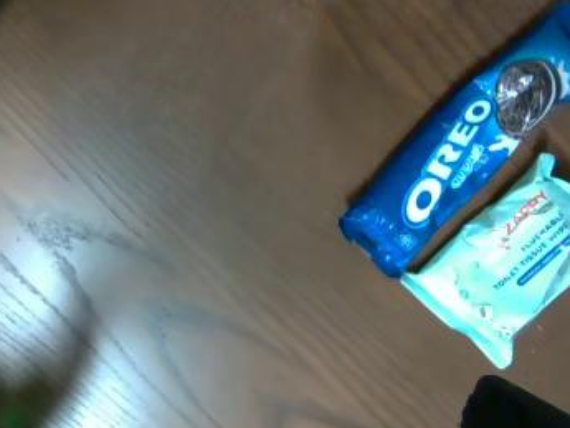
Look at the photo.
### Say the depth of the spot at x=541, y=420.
About 8.3 cm.

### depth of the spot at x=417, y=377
Estimated at 39.9 cm.

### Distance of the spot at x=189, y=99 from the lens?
About 34.9 cm from the camera.

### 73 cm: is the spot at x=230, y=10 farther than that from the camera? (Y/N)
N

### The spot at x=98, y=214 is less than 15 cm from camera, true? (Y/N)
N

